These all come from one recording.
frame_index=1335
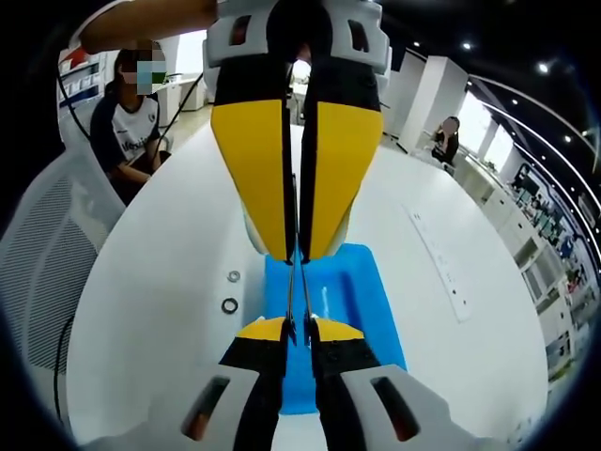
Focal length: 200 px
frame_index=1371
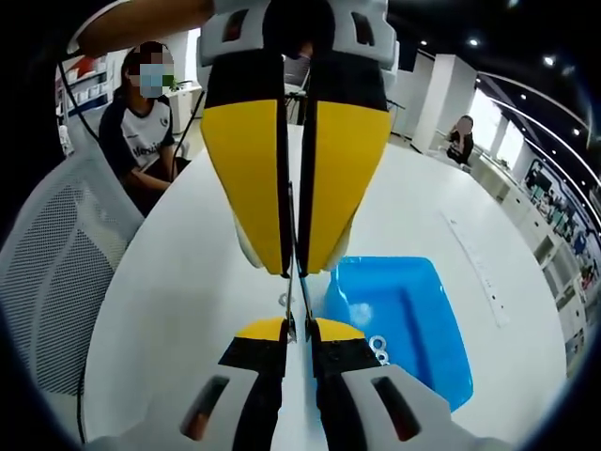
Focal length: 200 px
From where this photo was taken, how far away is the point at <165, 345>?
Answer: I'd say 0.13 m.
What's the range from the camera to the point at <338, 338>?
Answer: Estimated at 0.08 m.
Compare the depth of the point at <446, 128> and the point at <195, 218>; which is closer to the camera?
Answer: The point at <195, 218>, it seems.
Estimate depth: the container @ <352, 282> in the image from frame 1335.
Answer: That's 0.24 m.
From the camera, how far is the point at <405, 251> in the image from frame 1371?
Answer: I'd estimate 0.27 m.
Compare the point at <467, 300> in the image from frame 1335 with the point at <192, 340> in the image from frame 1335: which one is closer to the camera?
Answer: Closer: the point at <192, 340> in the image from frame 1335
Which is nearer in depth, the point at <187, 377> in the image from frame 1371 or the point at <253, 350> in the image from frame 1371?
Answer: The point at <253, 350> in the image from frame 1371, I think.
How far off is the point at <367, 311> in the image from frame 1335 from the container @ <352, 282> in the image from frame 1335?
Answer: Best guess: 0.05 m.
